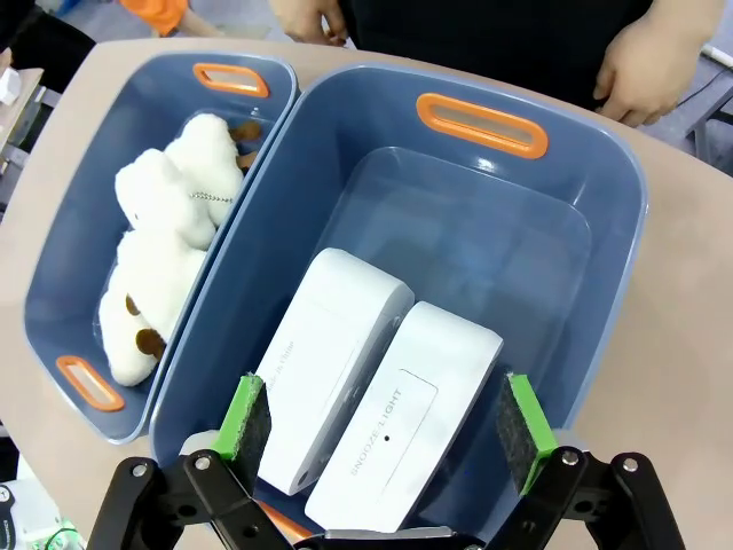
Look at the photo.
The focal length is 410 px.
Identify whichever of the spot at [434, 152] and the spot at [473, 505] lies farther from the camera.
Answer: That would be the spot at [434, 152].
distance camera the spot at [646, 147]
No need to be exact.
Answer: 26 cm from the camera.
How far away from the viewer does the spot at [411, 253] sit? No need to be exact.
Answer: It's roughly 28 cm from the lens.
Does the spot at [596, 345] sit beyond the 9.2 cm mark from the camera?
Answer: yes
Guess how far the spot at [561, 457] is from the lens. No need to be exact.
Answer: Approximately 9 cm.
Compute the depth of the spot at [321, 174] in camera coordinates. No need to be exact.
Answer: The camera is 28 cm from the spot at [321, 174].
